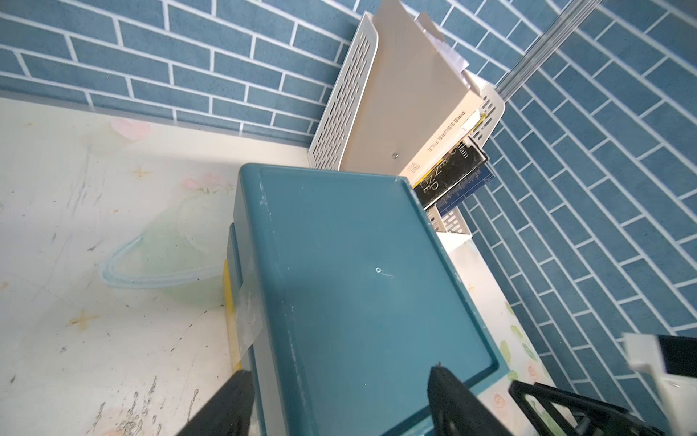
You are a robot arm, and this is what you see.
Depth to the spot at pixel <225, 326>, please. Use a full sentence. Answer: Relative to the camera, the spot at pixel <225, 326> sits at a depth of 0.336 m.
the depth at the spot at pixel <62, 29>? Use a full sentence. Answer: The estimated depth of the spot at pixel <62, 29> from the camera is 0.350 m.
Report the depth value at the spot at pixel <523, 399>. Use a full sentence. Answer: In camera coordinates, the spot at pixel <523, 399> has a depth of 0.260 m.
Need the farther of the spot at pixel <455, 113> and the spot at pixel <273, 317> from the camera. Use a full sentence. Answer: Between the spot at pixel <455, 113> and the spot at pixel <273, 317>, the object deeper in the scene is the spot at pixel <455, 113>.
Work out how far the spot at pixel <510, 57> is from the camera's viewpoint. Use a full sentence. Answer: The spot at pixel <510, 57> sits 0.599 m from the camera.
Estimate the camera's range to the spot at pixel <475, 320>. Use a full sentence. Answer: Along the camera's viewing axis, the spot at pixel <475, 320> is 0.218 m out.
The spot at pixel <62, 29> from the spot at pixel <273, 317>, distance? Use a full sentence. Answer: The spot at pixel <62, 29> and the spot at pixel <273, 317> are 0.523 m apart.
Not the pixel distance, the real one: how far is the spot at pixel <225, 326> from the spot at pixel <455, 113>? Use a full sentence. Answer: The spot at pixel <225, 326> and the spot at pixel <455, 113> are 0.385 m apart.
